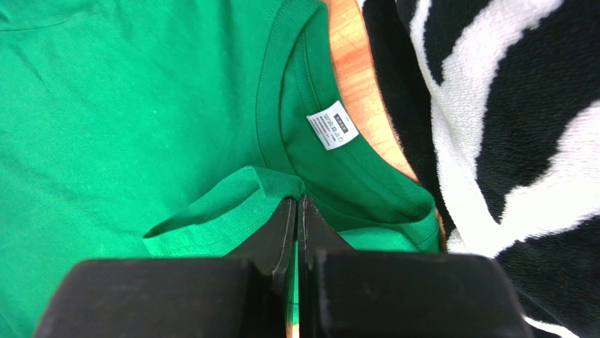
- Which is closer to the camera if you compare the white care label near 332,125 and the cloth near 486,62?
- I'd say the cloth.
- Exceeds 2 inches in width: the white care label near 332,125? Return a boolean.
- False
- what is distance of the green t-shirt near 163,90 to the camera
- The green t-shirt near 163,90 sits about 9.8 inches away.
